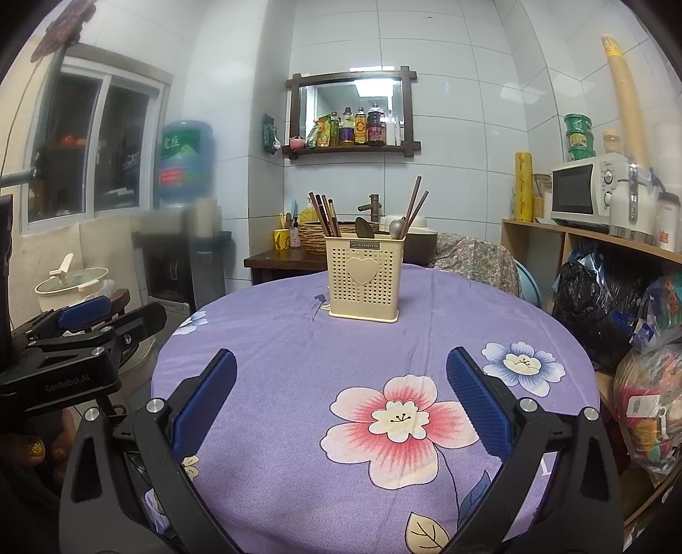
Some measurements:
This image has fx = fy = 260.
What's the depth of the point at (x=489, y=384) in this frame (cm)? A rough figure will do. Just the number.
8
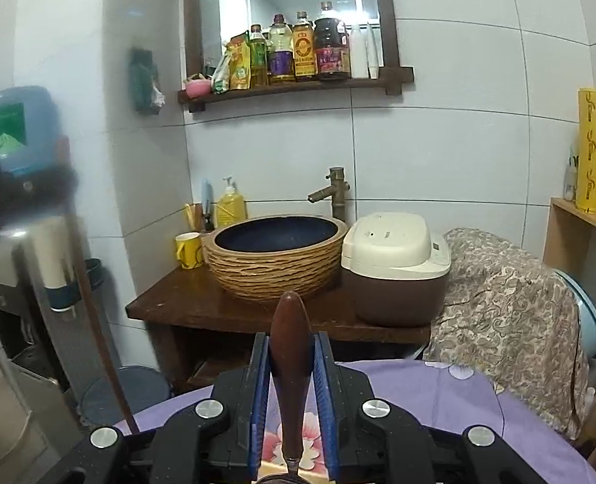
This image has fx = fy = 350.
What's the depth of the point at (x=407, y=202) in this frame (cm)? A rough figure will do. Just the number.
108
